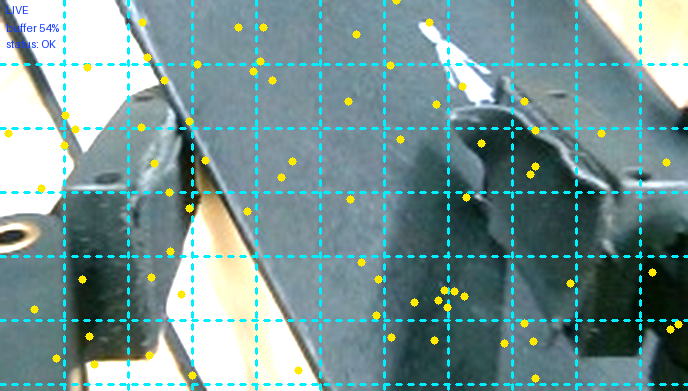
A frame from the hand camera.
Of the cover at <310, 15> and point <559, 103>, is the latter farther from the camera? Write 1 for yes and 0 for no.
0

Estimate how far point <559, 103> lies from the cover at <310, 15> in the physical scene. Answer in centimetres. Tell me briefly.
Roughly 5.7 centimetres.

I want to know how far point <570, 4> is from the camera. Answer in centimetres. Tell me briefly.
Looks like 17.7 centimetres.

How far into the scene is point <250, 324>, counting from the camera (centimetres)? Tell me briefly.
9.8 centimetres or so.

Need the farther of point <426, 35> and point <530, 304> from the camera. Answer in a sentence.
Point <426, 35> is the more distant one.

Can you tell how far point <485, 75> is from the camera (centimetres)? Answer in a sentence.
I'd say 14.5 centimetres.

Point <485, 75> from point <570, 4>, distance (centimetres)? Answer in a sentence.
I get 5.2 centimetres.

